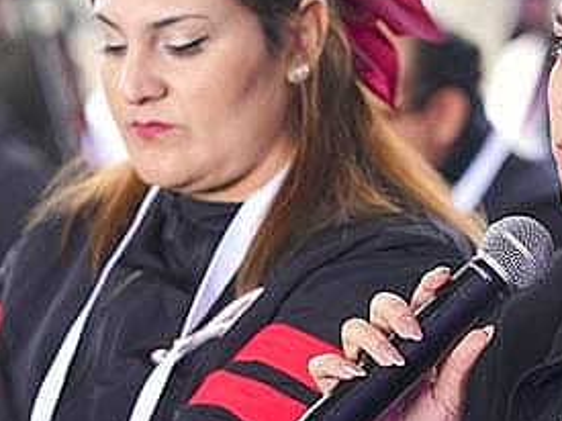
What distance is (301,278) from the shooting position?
13.6ft

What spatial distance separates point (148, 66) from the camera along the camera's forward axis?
4.37m

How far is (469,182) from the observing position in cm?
767

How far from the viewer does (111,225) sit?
460 centimetres

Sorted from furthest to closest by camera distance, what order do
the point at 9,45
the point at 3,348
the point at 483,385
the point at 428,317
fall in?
the point at 9,45 → the point at 3,348 → the point at 483,385 → the point at 428,317

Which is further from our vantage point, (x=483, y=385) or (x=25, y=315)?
(x=25, y=315)

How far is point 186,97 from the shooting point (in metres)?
4.37

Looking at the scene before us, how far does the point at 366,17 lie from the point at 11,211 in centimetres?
490

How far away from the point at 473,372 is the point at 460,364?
186 mm

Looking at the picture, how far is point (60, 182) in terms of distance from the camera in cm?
497

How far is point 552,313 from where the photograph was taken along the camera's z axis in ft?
12.7

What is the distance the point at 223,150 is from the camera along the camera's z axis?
439cm

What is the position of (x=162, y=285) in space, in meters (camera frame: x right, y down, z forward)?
(-0.12, 0.08, 4.40)

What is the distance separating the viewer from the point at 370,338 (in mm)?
3283

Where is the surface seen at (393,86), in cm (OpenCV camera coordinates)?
(12, -14, 468)

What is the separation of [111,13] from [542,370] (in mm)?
866

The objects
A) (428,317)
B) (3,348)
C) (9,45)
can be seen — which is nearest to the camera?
(428,317)

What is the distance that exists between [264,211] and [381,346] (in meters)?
1.10

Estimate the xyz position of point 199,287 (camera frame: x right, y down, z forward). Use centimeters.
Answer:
(-8, 8, 435)

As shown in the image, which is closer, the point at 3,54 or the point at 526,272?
the point at 526,272

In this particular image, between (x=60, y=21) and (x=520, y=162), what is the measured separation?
5.03 metres

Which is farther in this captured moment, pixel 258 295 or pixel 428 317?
pixel 258 295

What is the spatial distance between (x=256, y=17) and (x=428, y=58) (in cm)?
331
